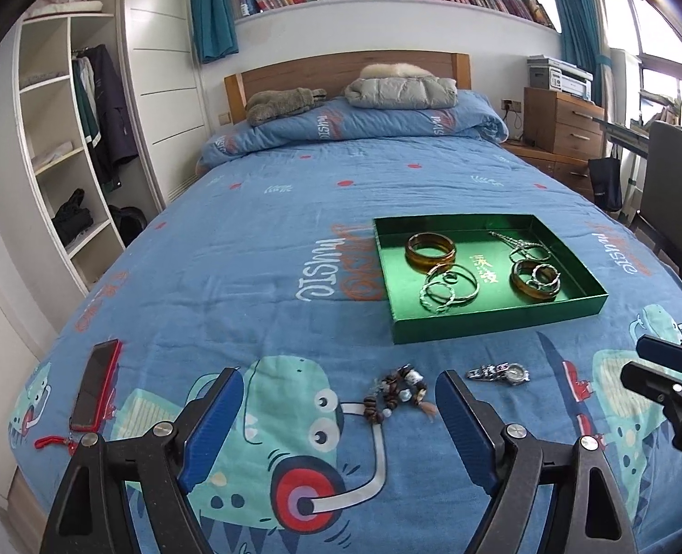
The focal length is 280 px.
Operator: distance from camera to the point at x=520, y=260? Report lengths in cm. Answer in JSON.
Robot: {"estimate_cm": 34.2}
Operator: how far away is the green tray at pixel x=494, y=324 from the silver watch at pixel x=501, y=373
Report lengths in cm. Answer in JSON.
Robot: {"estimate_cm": 5.4}
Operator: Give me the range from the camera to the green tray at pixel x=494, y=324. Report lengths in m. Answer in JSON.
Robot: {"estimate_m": 0.263}
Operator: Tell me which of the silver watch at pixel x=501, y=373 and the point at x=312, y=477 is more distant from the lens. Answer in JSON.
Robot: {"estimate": "silver watch at pixel x=501, y=373"}
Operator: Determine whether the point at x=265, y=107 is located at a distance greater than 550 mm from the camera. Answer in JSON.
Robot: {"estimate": true}
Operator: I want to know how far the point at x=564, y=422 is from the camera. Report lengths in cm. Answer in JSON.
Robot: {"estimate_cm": 17.5}
